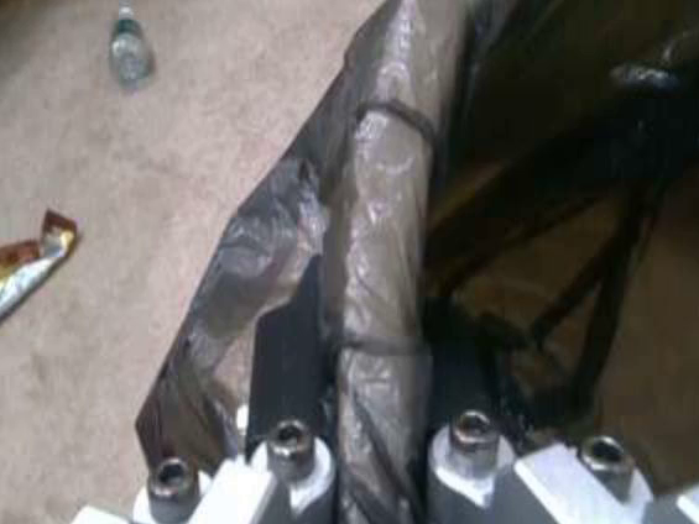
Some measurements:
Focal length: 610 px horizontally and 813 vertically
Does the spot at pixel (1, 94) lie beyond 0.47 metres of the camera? yes
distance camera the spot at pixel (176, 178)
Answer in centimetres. 79.6 centimetres
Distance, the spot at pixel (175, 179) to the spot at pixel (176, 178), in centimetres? 0.2 centimetres
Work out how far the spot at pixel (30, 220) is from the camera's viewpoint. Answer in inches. 30.6 inches
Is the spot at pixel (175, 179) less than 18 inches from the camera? no
